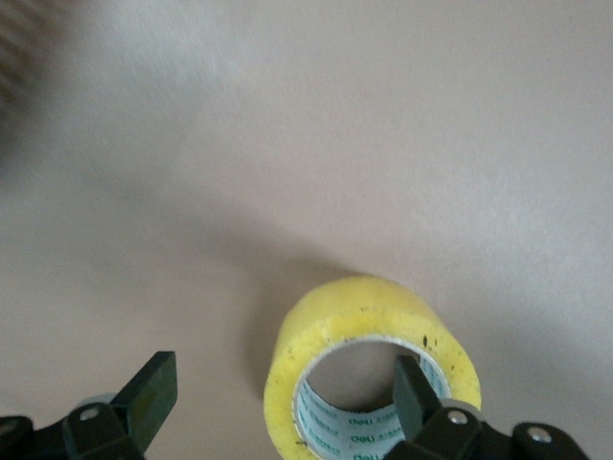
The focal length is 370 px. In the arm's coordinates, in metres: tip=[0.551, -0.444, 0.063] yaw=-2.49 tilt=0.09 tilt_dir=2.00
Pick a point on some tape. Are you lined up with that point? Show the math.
Tape: pixel (346, 311)
Going straight down, the gripper lands at: (287, 362)
Gap right in the image: about 0.027 m
Gap up in the image: about 0.024 m
Image right, in the arm's axes = (cos(yaw), sin(yaw)) = (cos(-2.49), sin(-2.49)) = (-0.795, -0.606)
Image up, in the arm's axes = (-sin(yaw), cos(yaw)) = (0.606, -0.795)
Move = gap right * image right + gap up * image up = 0.027 * (-0.795, -0.606) + 0.024 * (0.606, -0.795) = (-0.007, -0.035) m
New position = tip + move = (0.551, -0.444) + (-0.007, -0.035) = (0.544, -0.479) m
Distance to move = sqrt((-0.007)^2 + (-0.035)^2) = 0.036 m
Lined up (within 0.02 m)? 0.036 >= 0.02, so no
